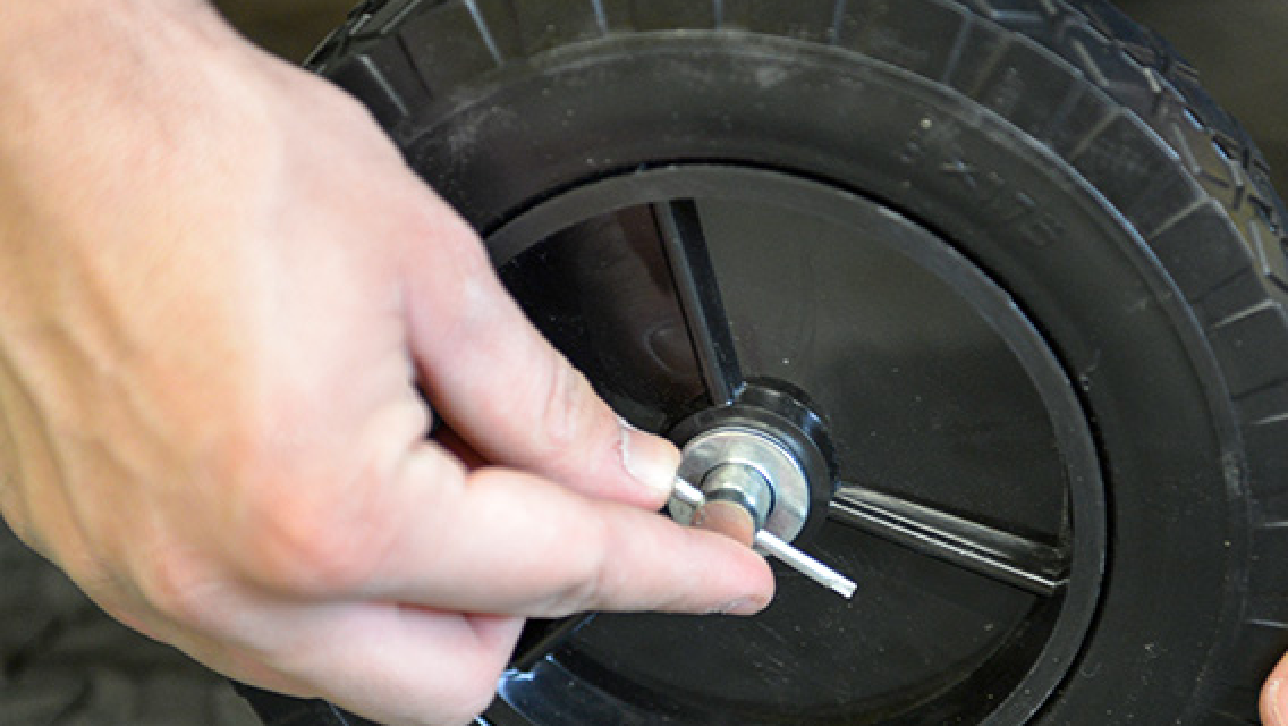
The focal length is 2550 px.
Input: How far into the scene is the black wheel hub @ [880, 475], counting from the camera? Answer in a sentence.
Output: The z-distance from the camera to the black wheel hub @ [880, 475] is 18.7 inches.
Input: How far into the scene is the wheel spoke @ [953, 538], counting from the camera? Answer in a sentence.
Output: The z-distance from the camera to the wheel spoke @ [953, 538] is 18.6 inches.
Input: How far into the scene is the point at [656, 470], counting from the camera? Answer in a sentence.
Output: The z-distance from the camera to the point at [656, 470] is 17.1 inches.
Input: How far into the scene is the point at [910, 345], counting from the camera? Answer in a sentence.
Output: The z-distance from the camera to the point at [910, 345] is 18.2 inches.
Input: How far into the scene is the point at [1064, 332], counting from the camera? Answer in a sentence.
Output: The z-distance from the camera to the point at [1064, 332] is 17.0 inches.
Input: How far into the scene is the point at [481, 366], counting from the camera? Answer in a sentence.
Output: The z-distance from the camera to the point at [481, 366] is 16.0 inches.
